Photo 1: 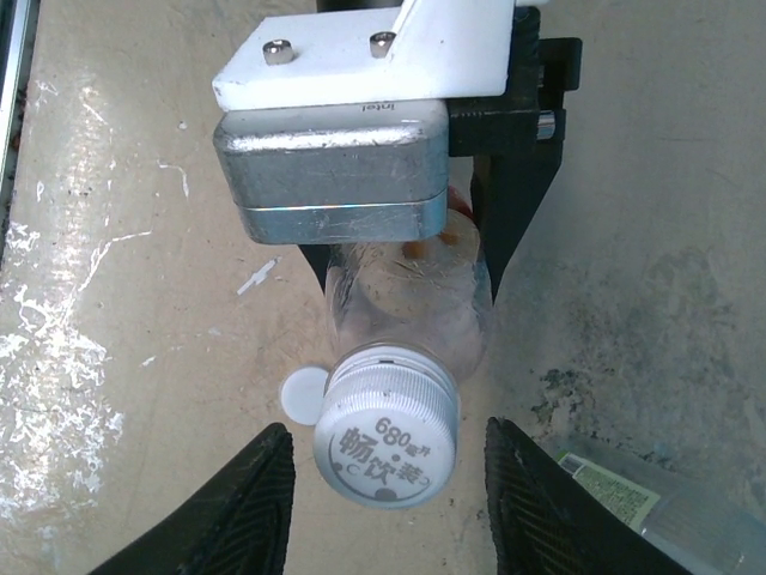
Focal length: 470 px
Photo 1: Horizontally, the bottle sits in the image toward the right.
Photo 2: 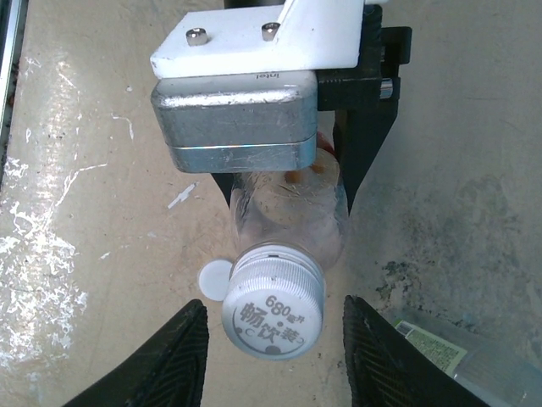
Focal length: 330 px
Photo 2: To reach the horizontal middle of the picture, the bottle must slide left.
